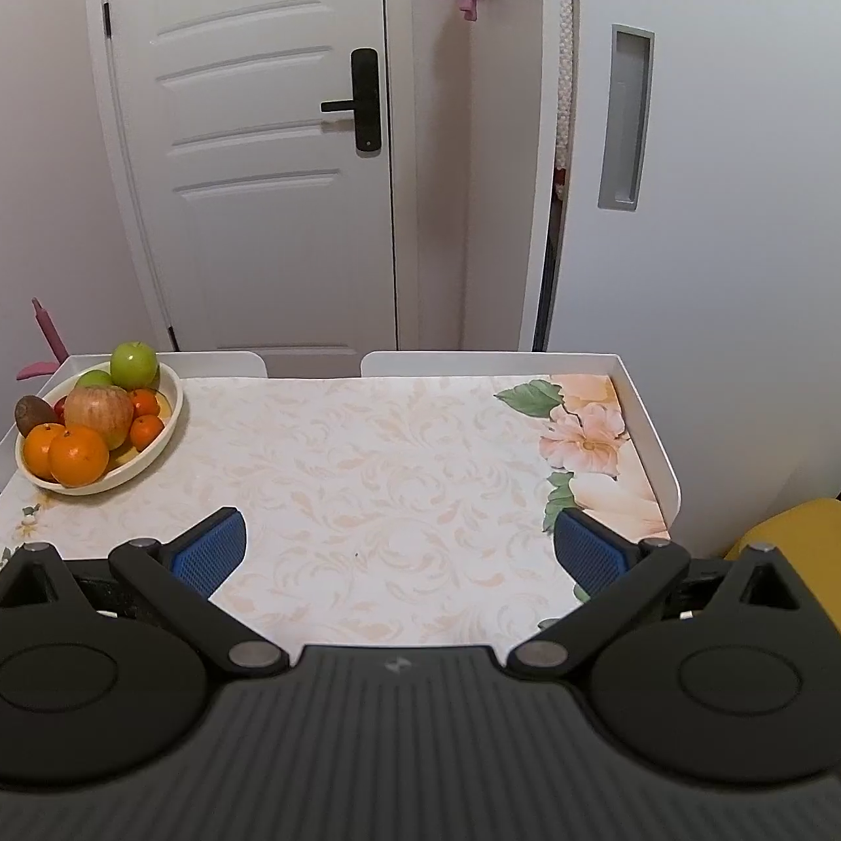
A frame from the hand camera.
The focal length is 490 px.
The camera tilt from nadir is 47 deg.
